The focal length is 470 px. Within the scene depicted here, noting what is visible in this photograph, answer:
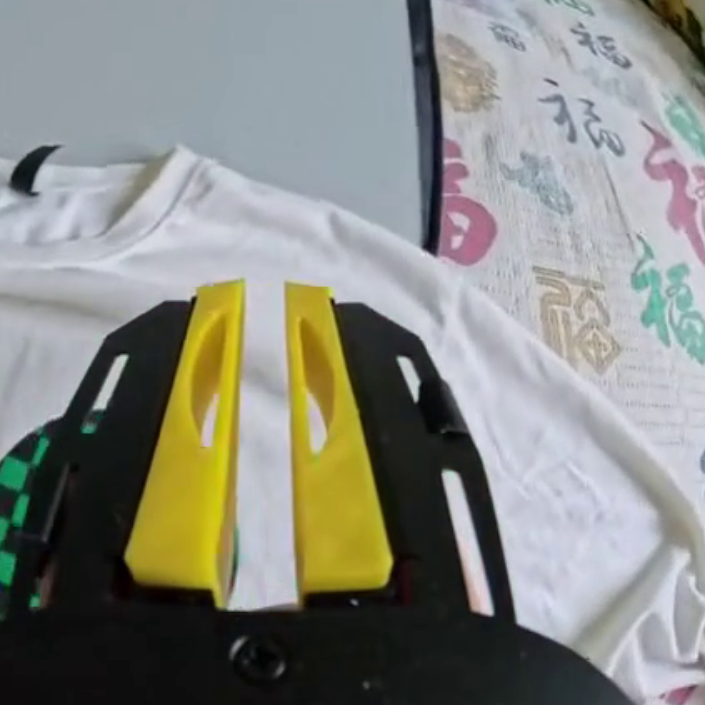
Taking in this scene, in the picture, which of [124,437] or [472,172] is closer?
[124,437]

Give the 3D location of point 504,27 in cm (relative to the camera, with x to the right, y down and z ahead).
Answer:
(22.3, -42.2, 52.8)

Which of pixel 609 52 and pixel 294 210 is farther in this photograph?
pixel 609 52

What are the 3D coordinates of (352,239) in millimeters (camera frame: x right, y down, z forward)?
(1, -71, 292)

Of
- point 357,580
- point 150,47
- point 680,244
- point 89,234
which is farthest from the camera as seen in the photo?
point 680,244

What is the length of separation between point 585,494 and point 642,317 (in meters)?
0.166

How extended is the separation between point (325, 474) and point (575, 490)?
27.0 cm

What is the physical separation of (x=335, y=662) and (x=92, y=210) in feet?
0.892

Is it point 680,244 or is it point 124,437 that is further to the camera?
point 680,244

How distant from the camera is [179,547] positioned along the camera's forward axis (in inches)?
2.42

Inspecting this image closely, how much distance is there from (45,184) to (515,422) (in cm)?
33.0

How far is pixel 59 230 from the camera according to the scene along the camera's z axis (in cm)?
22.7

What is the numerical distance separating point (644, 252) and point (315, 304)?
412 millimetres

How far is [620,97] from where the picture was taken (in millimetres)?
539

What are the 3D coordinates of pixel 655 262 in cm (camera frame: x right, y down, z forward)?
(29.1, -7.5, 39.9)

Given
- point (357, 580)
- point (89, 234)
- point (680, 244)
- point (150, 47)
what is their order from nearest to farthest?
point (357, 580), point (89, 234), point (150, 47), point (680, 244)

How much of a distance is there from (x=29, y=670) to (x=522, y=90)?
574 millimetres

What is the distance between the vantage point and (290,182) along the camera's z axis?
29.5 cm

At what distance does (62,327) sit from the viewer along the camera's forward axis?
20.8 centimetres

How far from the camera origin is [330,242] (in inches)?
11.26

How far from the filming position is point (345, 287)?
27.8 cm

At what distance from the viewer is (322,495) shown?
0.236 feet

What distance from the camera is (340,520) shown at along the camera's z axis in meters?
0.069
